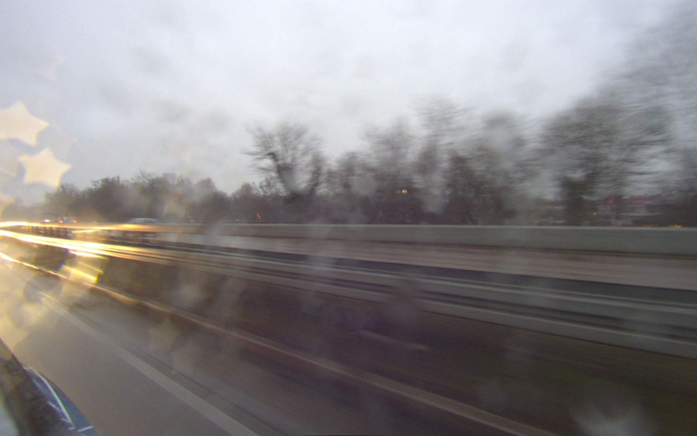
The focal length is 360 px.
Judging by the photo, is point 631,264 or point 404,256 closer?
point 631,264

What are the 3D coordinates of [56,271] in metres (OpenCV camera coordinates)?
(-8.48, 1.56, 10.73)

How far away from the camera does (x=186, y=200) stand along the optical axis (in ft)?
208

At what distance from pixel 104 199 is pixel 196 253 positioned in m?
77.6

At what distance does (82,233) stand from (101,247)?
12.4 ft

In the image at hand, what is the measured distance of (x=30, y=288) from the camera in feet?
27.0

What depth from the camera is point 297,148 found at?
30426 millimetres

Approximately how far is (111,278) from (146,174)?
191 ft

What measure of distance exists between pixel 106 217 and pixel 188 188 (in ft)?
62.0

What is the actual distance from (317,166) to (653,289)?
27942 millimetres

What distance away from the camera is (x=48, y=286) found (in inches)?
340

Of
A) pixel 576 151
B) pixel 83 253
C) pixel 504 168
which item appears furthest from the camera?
pixel 504 168

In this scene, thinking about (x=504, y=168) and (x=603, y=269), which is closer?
(x=603, y=269)

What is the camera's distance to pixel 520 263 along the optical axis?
10.7 ft

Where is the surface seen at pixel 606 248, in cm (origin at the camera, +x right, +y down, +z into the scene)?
(203, 24, 279)

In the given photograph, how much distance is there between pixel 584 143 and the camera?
17.6m

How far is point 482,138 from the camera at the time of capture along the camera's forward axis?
21666 millimetres

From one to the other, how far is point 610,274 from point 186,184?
69.1 m

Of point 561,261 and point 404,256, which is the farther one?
point 404,256

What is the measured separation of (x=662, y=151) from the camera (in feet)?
66.2

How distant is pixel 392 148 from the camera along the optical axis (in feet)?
74.4

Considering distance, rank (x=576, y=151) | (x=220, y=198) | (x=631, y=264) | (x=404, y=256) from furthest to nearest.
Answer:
(x=220, y=198)
(x=576, y=151)
(x=404, y=256)
(x=631, y=264)

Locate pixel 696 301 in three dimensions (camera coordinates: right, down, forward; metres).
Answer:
(2.64, 0.62, 2.71)
